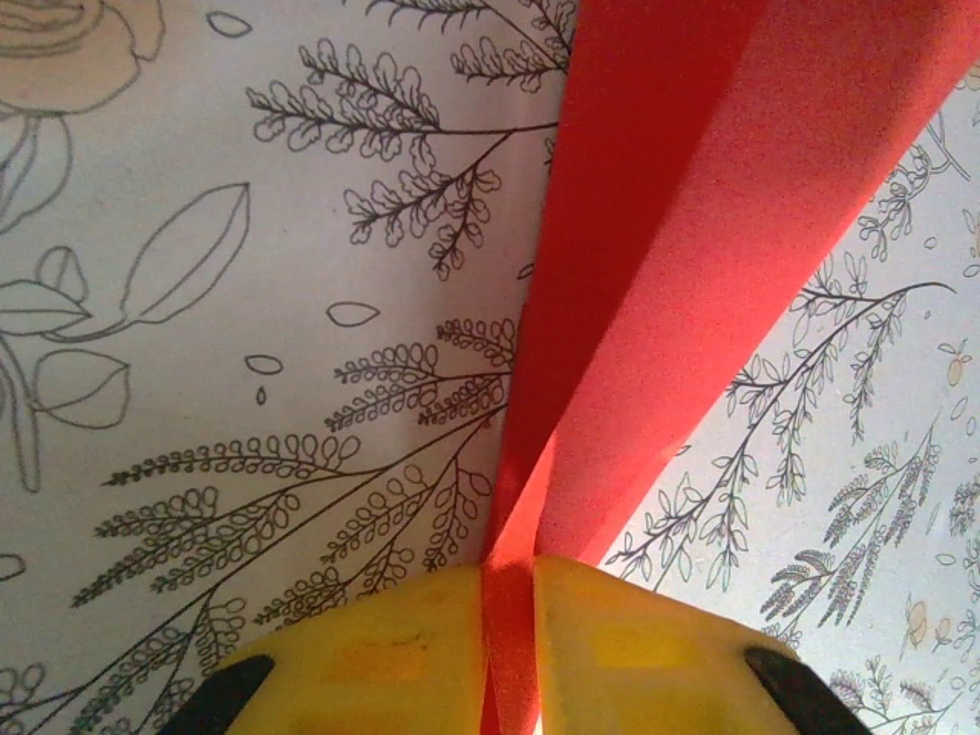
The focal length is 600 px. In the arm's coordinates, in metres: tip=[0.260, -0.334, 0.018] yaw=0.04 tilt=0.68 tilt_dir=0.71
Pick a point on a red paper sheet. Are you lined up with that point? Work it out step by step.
Red paper sheet: pixel (729, 133)
Going straight down, the gripper lands at: (506, 586)
Offset right in the picture: about 0.047 m
Offset up in the picture: about 0.076 m
Picture right, in the arm's axes = (cos(yaw), sin(yaw)) = (cos(0.04), sin(0.04)) = (0.999, 0.040)
Picture up, in the arm's axes = (-sin(yaw), cos(yaw)) = (-0.040, 0.999)
Move = offset right * picture right + offset up * picture up = 0.047 * (0.999, 0.040) + 0.076 * (-0.040, 0.999) = (0.044, 0.078) m
Target = tip + move = (0.260, -0.334) + (0.044, 0.078) = (0.304, -0.256) m
Distance to move = sqrt(0.044^2 + 0.078^2) = 0.090 m
Lined up (within 0.02 m)? 0.090 >= 0.02, so no
